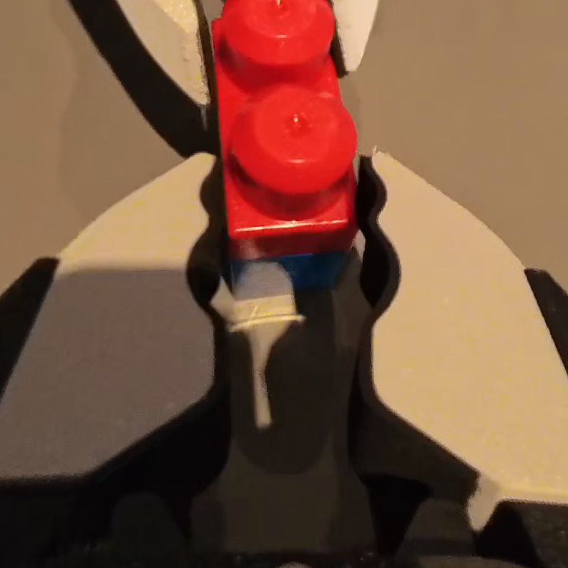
Query: Tell me which of the red block at (290, 150) and the spot at (307, 319) is more distant from the lens.
Result: spot at (307, 319)
Query: Range to the blue block at (316, 269)? Report lengths in centimetres. Digits only.
Result: 15.9
Query: Is the spot at (64, 550) in excess of 16 centimetres from the lens? Write 1 for yes and 0 for no.
Result: 0
